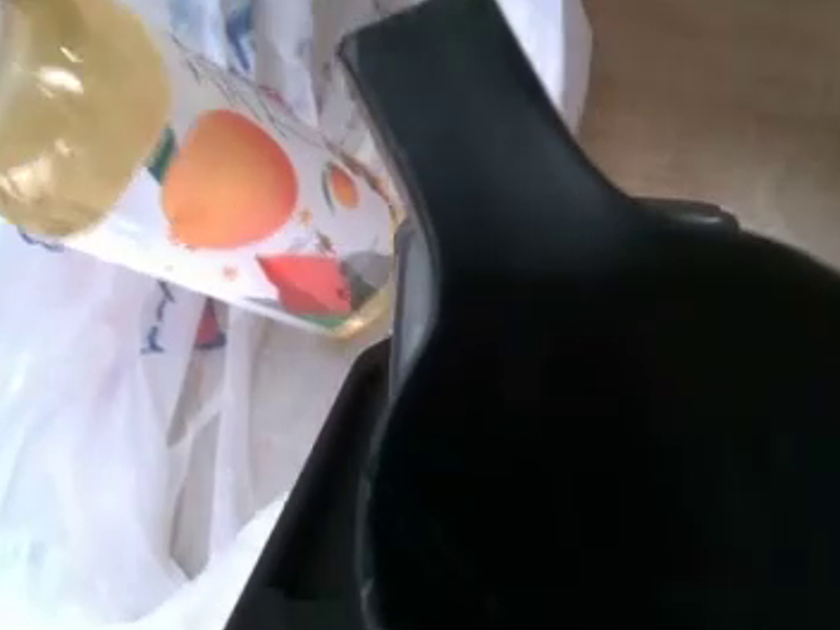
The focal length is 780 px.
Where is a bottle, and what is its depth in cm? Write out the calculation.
Location: (149, 163)
Opposite edges: (48, 234), (169, 39)
Apparent span = √((169 - 48)² + (234 - 39)²) = 229 px
Physical span ≈ 5.8 cm
Depth = focal length × physical span / apparent span = 780 × 5.8 / 229 = 19.8 cm
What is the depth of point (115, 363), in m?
0.302
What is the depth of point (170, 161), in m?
0.196
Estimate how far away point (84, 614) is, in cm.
27.1
